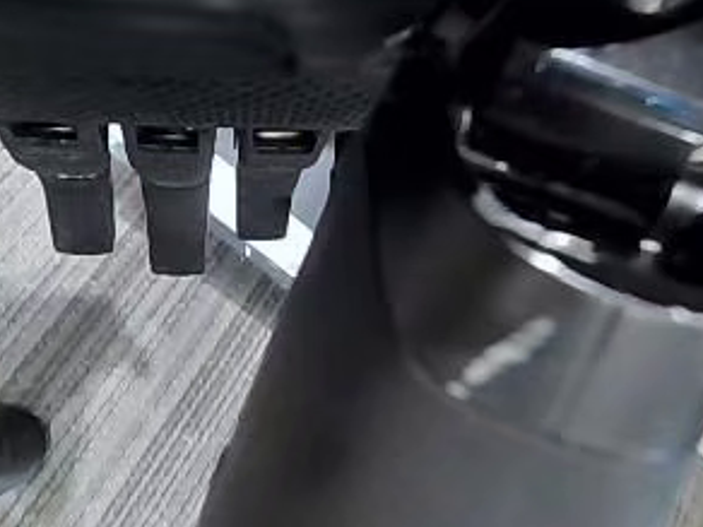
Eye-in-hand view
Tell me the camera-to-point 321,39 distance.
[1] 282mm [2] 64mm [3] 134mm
[2]
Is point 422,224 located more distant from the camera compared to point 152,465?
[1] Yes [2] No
[2]
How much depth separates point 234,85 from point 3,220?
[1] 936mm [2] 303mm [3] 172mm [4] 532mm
[4]
